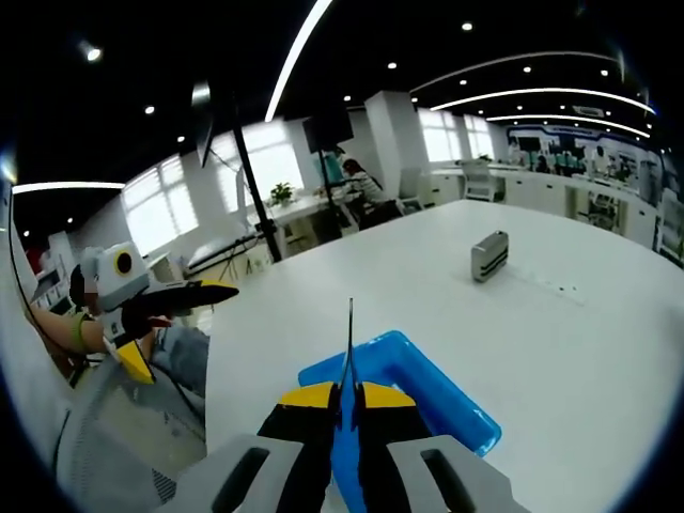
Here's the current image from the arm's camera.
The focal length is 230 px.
Q: i need the depth for the point at (243, 168)
A rough figure will do. Use a full sentence.
A: In camera coordinates, the point at (243, 168) has a depth of 2 feet.
Q: Pick the farther one: the point at (291, 144) or the point at (330, 274). Use a full sentence.
A: Between the point at (291, 144) and the point at (330, 274), the more distant from the lens is the point at (291, 144).
Q: What is the distance between the camera and the point at (436, 180)? A rough figure will do. Use a full sentence.
A: The distance from the camera to the point at (436, 180) is 10 feet.
Q: Out of the point at (292, 174) and the point at (321, 382), which is closer in? Use a full sentence.
A: Comparing how far the point at (292, 174) and the point at (321, 382) are from the camera, the nearer is the point at (321, 382).
Q: Depth of the point at (437, 124) from the viewer? A rough figure will do. Use a full sentence.
A: The point at (437, 124) lies at roughly 14 feet from the camera.
Q: Give the 3D distance separating the point at (292, 174) and the point at (321, 382). A rough figure will do. Use a full sentence.
A: The vector from the point at (292, 174) to the point at (321, 382) has a length of 14 feet.
